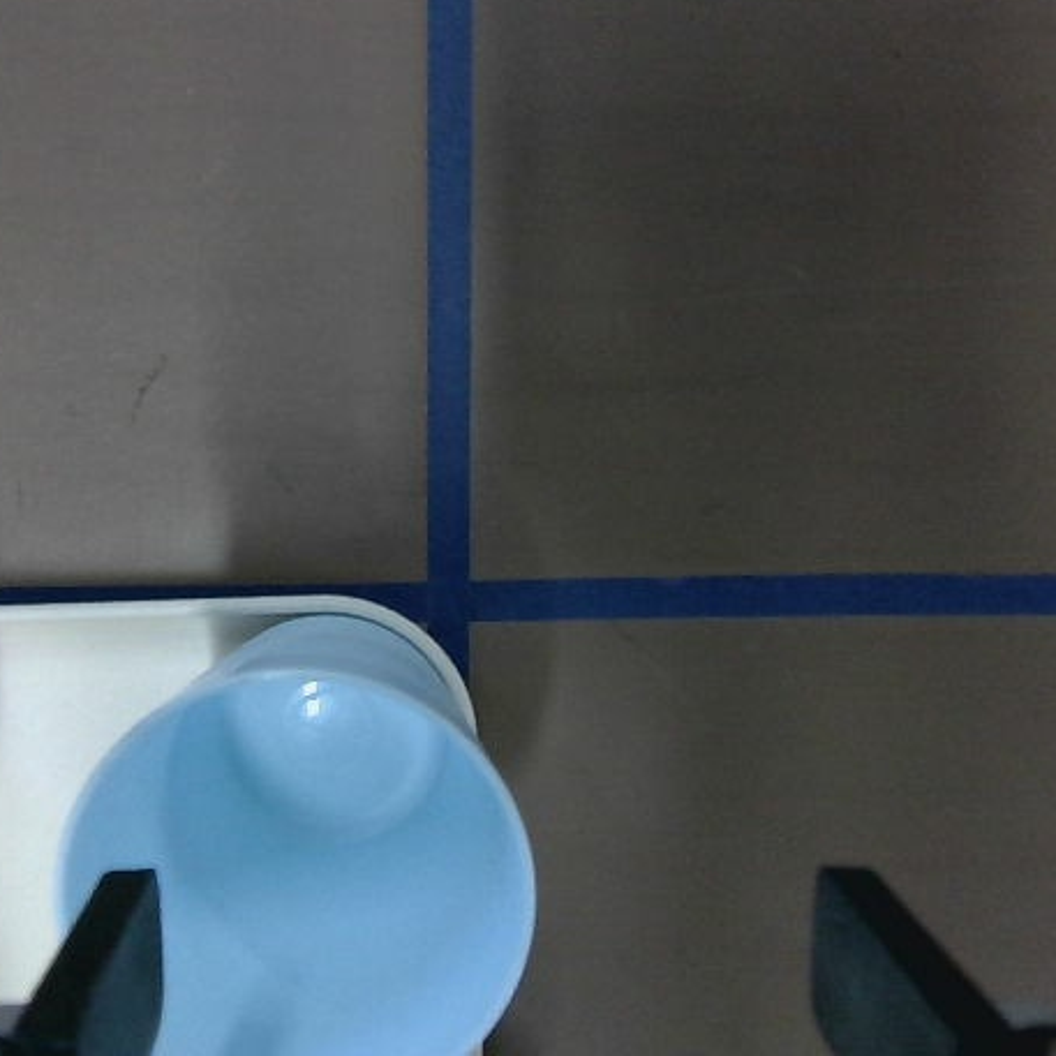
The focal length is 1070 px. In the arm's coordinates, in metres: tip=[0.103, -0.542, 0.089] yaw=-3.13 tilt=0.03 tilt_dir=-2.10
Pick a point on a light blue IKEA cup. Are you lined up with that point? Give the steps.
Light blue IKEA cup: pixel (320, 812)
Where the gripper would land: (467, 727)
Offset right in the image ≈ -0.034 m
Offset up in the image ≈ -0.024 m
Image right, in the arm's axes = (cos(yaw), sin(yaw)) = (cos(-3.13), sin(-3.13)) = (-1.000, -0.012)
Image up, in the arm's axes = (-sin(yaw), cos(yaw)) = (0.012, -1.000)
Move = offset right × image right + offset up × image up = -0.034 × (-1.000, -0.012) + (-0.024) × (0.012, -1.000) = (0.034, 0.024) m
New position = tip + move = (0.103, -0.542) + (0.034, 0.024) = (0.137, -0.518) m
Distance to move = √(0.034² + 0.024²) = 0.042 m
Lined up (within 0.02 m)? 0.042 ≥ 0.02, so no
